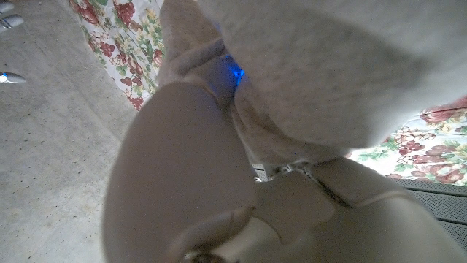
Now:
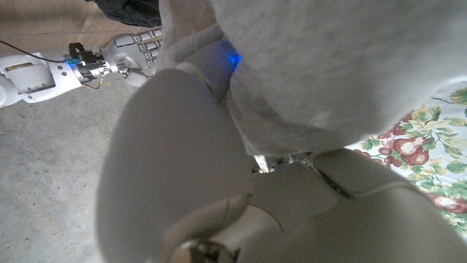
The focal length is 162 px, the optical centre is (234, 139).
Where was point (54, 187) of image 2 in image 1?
out of view
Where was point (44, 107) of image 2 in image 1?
out of view
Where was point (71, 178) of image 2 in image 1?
out of view
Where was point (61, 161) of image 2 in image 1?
out of view
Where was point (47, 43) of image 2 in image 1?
out of view
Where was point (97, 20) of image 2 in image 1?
out of view
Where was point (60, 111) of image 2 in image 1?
out of view
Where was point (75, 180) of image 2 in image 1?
out of view
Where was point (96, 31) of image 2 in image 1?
out of view
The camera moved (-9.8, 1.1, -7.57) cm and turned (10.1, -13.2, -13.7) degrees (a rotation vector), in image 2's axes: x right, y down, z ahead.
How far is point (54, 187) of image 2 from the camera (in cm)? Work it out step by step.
Same point in image 1: out of view, so can't triangulate
Depth ≈ 65.5 cm
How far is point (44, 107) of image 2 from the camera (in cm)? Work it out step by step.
Same point in image 1: out of view, so can't triangulate
Depth ≈ 63.6 cm
